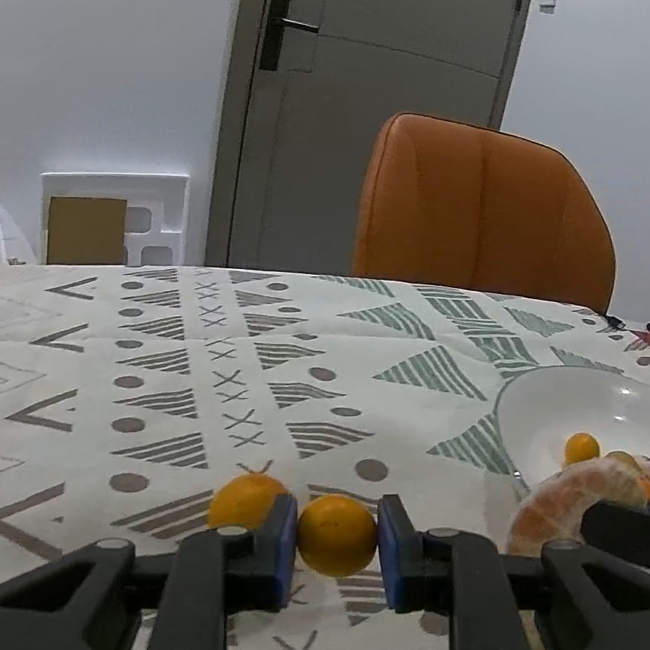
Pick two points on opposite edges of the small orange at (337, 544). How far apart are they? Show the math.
Physical size ≈ 2.2 cm
Endpoints: (337, 494), (337, 577)
Apparent size = 577 - 494 = 83 px
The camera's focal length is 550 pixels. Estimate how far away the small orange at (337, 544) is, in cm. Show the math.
Depth = focal length × physical size / apparent size = 550 × 2.2 / 83 = 14.6 cm
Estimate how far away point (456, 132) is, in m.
0.764
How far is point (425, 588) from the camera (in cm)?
9.8
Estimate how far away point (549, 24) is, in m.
1.325
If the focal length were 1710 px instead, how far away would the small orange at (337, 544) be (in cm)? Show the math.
Depth = focal length × physical size / apparent size = 1710 × 2.2 / 83 = 45.3 cm
